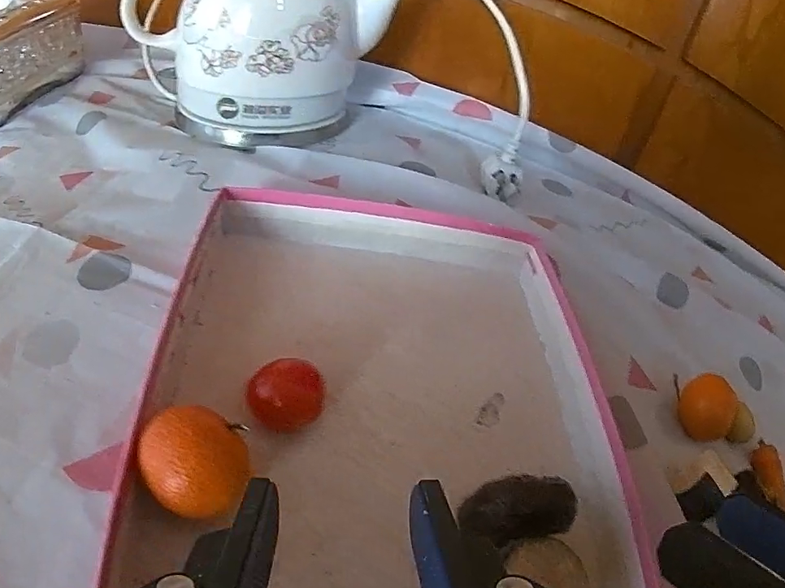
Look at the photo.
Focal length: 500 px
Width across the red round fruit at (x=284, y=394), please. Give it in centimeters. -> 3.0 centimeters
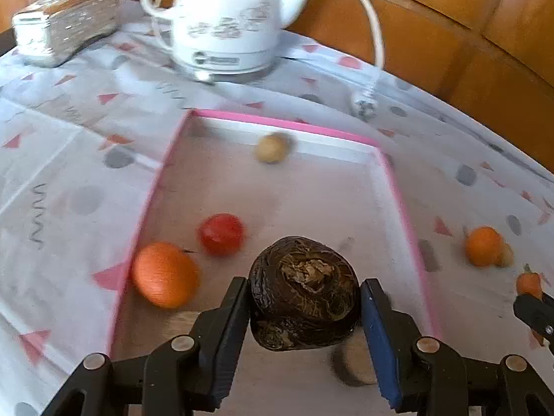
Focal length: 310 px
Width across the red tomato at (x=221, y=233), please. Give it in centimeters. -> 2.9 centimeters
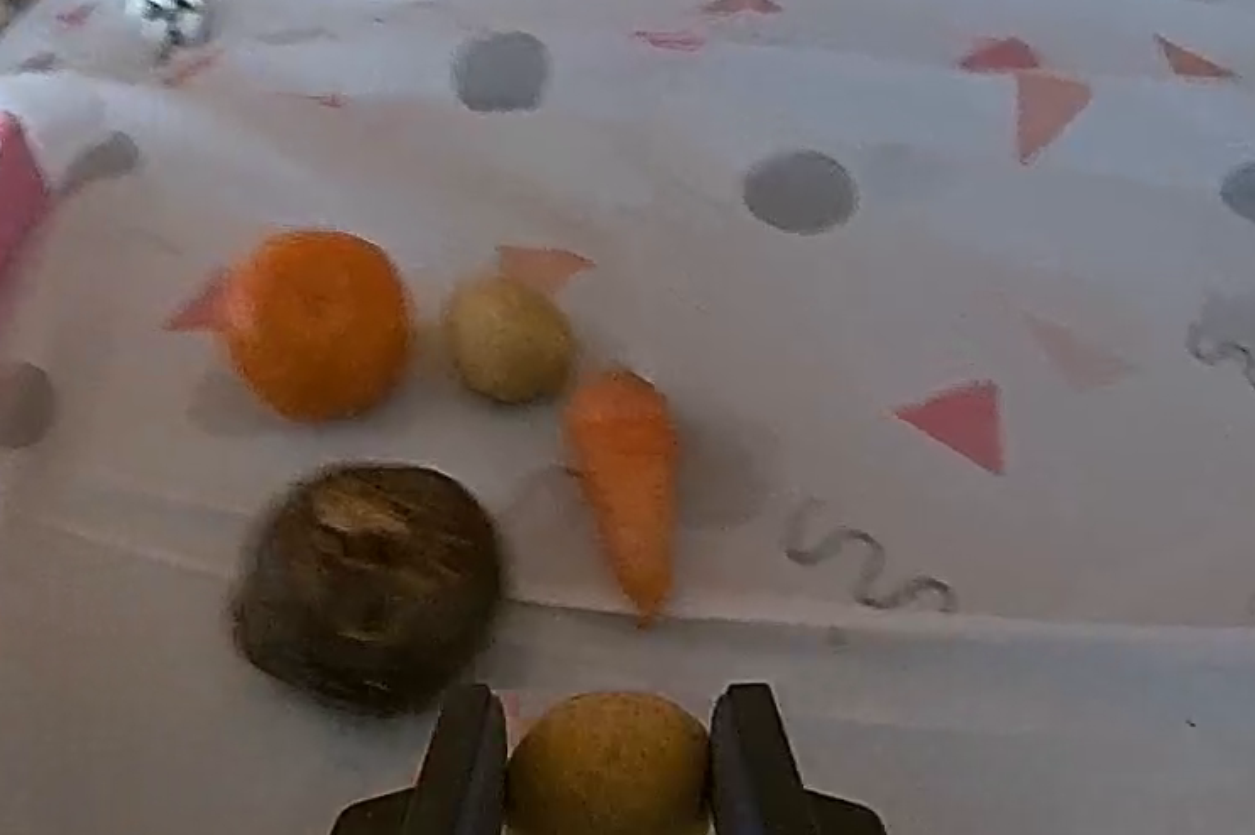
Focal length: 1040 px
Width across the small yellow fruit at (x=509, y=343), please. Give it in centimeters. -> 2.6 centimeters
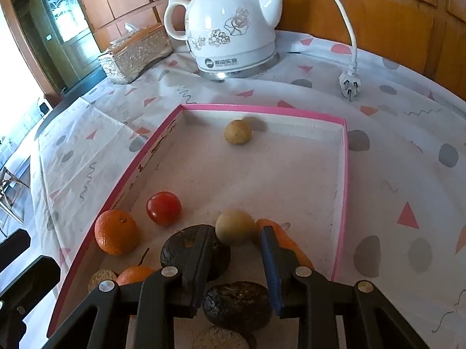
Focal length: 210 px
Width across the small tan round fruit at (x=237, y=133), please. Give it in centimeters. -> 2.7 centimeters
